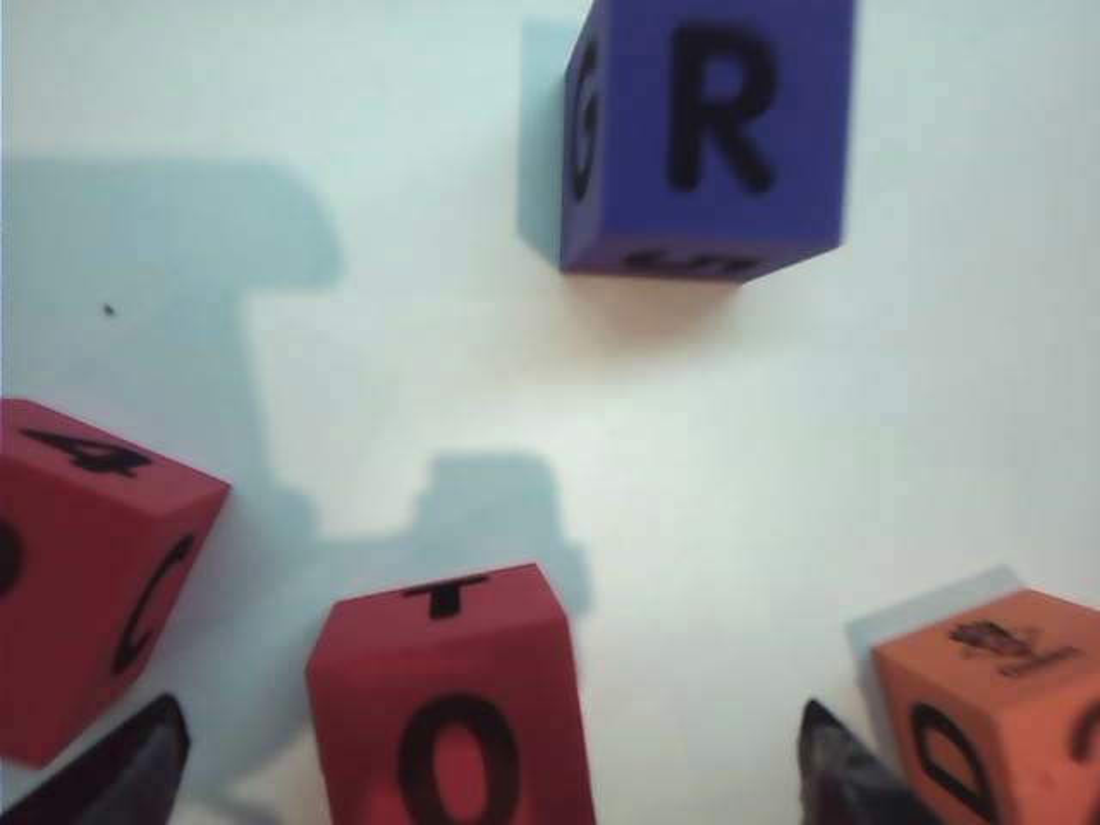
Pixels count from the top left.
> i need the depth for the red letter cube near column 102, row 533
~13.8 centimetres.
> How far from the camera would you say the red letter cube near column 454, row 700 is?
~15.0 centimetres.
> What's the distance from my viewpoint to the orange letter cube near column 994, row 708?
~17.3 centimetres.
